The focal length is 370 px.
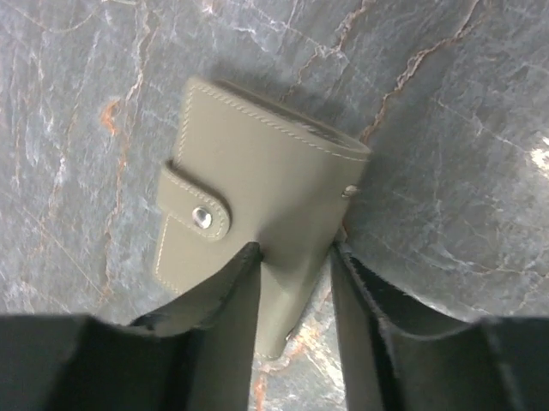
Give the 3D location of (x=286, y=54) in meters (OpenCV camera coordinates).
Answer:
(0.005, -0.057, 0.140)

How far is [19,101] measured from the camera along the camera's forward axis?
0.23 m

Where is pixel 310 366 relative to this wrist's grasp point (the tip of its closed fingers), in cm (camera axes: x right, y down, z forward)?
(0.8, 5.9, 2.5)

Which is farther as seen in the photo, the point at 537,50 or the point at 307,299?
the point at 307,299

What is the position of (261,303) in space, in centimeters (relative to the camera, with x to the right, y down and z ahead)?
(-0.5, 4.2, 15.8)

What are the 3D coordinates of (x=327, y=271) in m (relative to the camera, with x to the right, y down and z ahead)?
(0.022, 0.028, 0.155)

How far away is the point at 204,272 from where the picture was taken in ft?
0.56

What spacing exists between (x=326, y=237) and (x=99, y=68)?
14.2cm

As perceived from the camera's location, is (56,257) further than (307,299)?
Yes

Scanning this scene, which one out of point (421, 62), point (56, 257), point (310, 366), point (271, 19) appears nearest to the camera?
point (421, 62)

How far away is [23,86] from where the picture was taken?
0.22 meters

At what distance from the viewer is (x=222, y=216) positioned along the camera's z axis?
5.97 inches

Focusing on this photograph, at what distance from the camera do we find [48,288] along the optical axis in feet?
0.89

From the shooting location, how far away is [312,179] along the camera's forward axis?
0.13 metres

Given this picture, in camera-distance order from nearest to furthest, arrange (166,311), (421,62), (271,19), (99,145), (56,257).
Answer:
1. (166,311)
2. (421,62)
3. (271,19)
4. (99,145)
5. (56,257)

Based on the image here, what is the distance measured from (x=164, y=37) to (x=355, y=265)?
12.9 cm

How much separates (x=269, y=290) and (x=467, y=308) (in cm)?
7.6

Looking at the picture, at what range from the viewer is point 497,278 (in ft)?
0.40

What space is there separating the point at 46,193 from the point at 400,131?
0.717 feet

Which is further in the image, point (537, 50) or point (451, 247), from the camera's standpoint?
point (451, 247)

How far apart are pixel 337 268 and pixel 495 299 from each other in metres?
0.06

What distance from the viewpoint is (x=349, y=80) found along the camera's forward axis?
5.15 inches

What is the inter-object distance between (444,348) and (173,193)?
0.453 feet

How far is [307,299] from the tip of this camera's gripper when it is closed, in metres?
0.02

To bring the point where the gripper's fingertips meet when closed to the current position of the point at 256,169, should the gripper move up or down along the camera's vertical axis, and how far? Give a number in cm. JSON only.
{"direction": "up", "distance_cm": 3.1}

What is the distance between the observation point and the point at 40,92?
8.55 inches

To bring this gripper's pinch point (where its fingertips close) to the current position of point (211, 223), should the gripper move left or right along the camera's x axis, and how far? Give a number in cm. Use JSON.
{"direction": "left", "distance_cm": 3.5}
